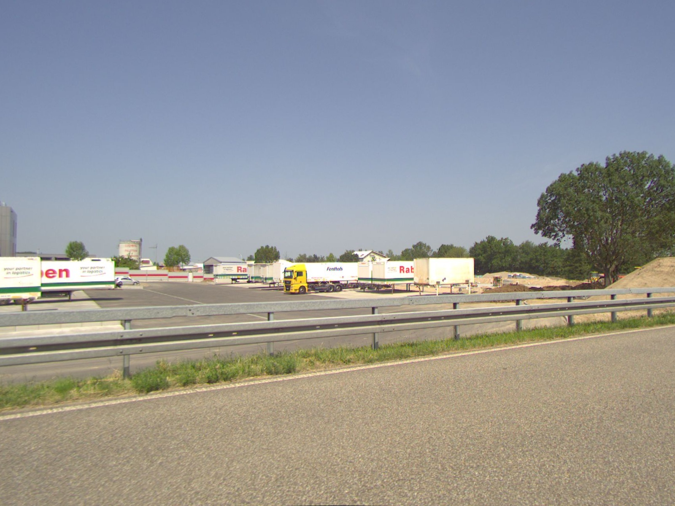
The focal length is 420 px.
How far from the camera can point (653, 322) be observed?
10.5 metres

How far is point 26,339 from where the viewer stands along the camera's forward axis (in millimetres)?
18865

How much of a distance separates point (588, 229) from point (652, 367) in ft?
117

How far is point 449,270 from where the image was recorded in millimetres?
47255

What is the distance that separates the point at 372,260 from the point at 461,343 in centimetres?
4682

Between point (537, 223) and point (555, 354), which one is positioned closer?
point (555, 354)

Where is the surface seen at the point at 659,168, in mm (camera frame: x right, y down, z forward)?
(27333, -6907, 35118)

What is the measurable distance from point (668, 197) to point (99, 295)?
54.2 metres

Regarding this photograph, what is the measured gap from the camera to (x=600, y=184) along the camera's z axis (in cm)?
3445

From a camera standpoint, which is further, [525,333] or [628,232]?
[628,232]

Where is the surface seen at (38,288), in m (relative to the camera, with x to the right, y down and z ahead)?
(-20.10, 2.33, 28.07)

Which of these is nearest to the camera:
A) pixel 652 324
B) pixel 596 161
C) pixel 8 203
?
pixel 652 324

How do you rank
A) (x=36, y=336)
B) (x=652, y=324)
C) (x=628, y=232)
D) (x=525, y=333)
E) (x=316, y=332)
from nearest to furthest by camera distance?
(x=316, y=332) < (x=525, y=333) < (x=652, y=324) < (x=36, y=336) < (x=628, y=232)

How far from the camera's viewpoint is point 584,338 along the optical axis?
8.17 m

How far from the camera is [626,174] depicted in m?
33.5

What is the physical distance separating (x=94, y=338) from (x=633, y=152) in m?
39.6

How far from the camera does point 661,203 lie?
1301 inches

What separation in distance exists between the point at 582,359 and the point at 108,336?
18969mm

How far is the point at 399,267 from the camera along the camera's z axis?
177ft

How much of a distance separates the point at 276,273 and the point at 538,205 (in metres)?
36.5

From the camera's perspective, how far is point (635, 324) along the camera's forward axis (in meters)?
10.1

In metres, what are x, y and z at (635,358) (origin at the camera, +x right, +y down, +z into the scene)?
(4.67, 1.59, 6.47)

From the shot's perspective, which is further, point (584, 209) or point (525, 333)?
point (584, 209)
